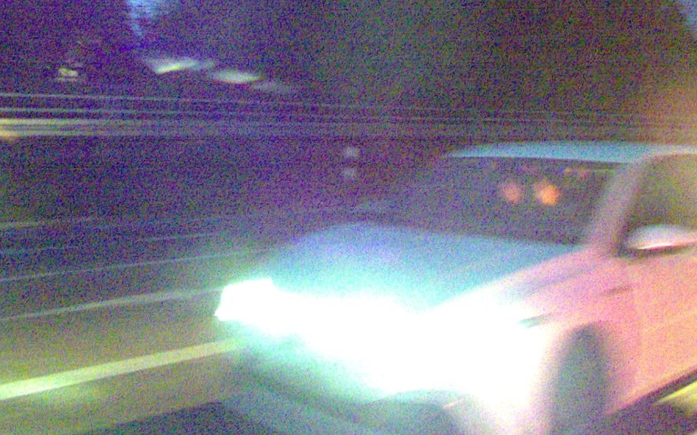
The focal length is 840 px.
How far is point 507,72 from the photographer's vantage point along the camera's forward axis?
101 feet

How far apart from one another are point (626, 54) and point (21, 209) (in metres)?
28.2

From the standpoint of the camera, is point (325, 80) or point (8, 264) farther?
point (325, 80)

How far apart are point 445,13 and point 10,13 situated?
15224 millimetres

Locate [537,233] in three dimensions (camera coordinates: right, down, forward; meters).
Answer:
(0.94, 0.07, 4.38)

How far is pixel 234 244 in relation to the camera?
36.7ft

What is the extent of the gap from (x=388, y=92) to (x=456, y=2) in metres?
4.56

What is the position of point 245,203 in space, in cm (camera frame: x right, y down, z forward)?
(-197, -25, 1579)

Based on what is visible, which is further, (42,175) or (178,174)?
(178,174)

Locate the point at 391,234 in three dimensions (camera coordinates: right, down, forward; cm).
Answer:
(21, 8, 449)

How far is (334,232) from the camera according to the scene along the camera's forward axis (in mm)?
4770

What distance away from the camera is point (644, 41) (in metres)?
34.6

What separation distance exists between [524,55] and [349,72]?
8.66 meters

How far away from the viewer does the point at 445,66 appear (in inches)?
1115

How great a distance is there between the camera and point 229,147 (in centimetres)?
2077

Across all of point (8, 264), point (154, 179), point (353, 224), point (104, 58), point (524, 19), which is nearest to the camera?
point (353, 224)

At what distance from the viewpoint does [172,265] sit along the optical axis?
9.34 meters

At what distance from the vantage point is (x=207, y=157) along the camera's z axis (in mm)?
16822

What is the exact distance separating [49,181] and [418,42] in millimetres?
16895

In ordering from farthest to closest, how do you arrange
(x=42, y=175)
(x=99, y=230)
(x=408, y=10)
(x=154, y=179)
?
(x=408, y=10) → (x=154, y=179) → (x=42, y=175) → (x=99, y=230)

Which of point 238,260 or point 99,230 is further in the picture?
point 99,230

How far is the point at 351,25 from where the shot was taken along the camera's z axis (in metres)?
24.9

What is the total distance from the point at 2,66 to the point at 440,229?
17002mm
